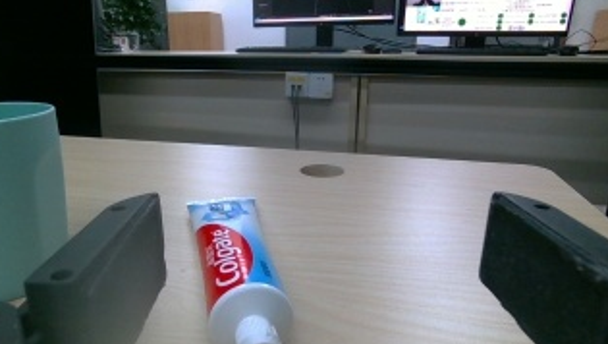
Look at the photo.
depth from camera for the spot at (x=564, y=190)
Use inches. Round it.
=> The camera is 17 in from the spot at (x=564, y=190).
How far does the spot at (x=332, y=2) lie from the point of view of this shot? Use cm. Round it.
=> Depth: 177 cm.
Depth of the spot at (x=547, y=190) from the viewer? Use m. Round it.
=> The depth is 0.42 m.
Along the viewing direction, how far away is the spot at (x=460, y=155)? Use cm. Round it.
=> Its depth is about 150 cm.
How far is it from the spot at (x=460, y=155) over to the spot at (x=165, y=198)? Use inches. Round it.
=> Roughly 52 in in a straight line.
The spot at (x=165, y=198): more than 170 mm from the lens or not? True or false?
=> true
